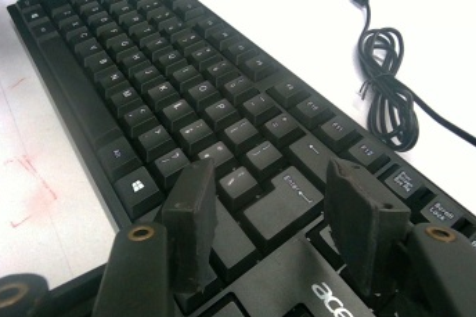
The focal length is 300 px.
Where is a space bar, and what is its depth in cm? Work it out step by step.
Position in the image: (97, 121)
Endpoints: (67, 97), (90, 83)
Apparent size = √((90 − 67)² + (97 − 83)²) = 27 px
True size ≈ 1.5 cm
Distance from the camera = focal length × true size ÷ apparent size = 300 × 1.5 ÷ 27 = 16.7 cm
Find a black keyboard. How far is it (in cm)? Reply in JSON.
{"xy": [175, 96], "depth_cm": 17.2}
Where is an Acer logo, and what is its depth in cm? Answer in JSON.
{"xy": [334, 303], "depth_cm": 11.2}
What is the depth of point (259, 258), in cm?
12.3
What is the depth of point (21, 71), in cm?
21.9
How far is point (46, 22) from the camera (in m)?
0.22
